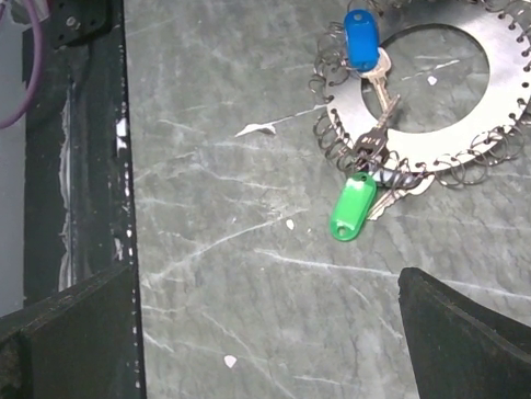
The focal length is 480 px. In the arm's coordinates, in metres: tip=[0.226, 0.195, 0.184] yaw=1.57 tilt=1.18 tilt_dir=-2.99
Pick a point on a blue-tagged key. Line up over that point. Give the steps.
Blue-tagged key: pixel (359, 23)
Spot straight below the gripper: (370, 321)
Offset right in the picture ~ 0.008 m (measured parallel to the ground, though from here the point appears left of the landing spot)
Offset up in the picture ~ 0.211 m
Picture right, in the arm's axes = (cos(yaw), sin(yaw)) = (cos(1.57), sin(1.57)) = (0.001, 1.000)
Picture up, in the arm's axes = (-sin(yaw), cos(yaw)) = (-1.000, 0.001)
Move = offset right * picture right + offset up * picture up = 0.008 * (0.001, 1.000) + 0.211 * (-1.000, 0.001) = (-0.211, 0.008) m
New position = tip + move = (0.226, 0.195) + (-0.211, 0.008) = (0.015, 0.203) m
Length of the move = sqrt((-0.211)**2 + 0.008**2) = 0.211 m
Already lined up (within 0.02 m)? 0.211 >= 0.02, so no
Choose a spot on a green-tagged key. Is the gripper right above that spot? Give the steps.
Green-tagged key: pixel (350, 213)
Spot straight below the gripper: (370, 321)
Offset right in the picture ~ -0.008 m
Offset up in the picture ~ 0.073 m
Picture right, in the arm's axes = (cos(yaw), sin(yaw)) = (cos(1.57), sin(1.57)) = (0.001, 1.000)
Picture up, in the arm's axes = (-sin(yaw), cos(yaw)) = (-1.000, 0.001)
Move = offset right * picture right + offset up * picture up = -0.008 * (0.001, 1.000) + 0.073 * (-1.000, 0.001) = (-0.073, -0.008) m
New position = tip + move = (0.226, 0.195) + (-0.073, -0.008) = (0.153, 0.187) m
Length of the move = sqrt((-0.073)**2 + (-0.008)**2) = 0.073 m
Lined up (within 0.02 m)? 0.073 >= 0.02, so no
